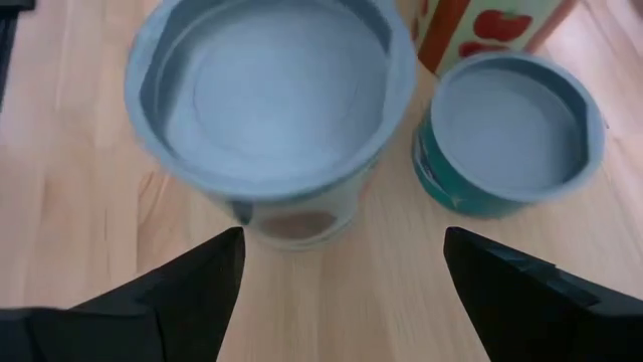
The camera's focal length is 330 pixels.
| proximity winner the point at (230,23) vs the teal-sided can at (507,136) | The point at (230,23) |
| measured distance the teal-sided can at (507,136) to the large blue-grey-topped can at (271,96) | 99 mm |
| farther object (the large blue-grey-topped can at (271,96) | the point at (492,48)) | The point at (492,48) |
